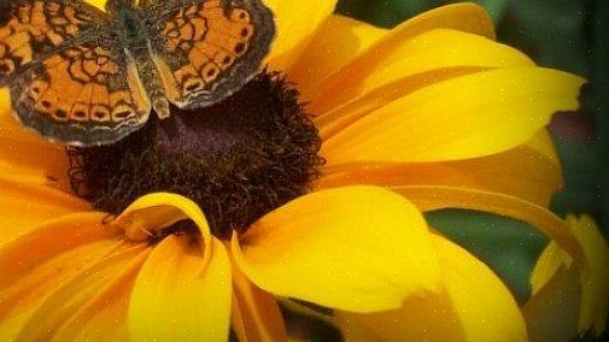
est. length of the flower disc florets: 2.1 cm
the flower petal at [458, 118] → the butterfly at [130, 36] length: 2.8 cm
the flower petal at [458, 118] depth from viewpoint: 14.5 cm
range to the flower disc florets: 14.7 cm
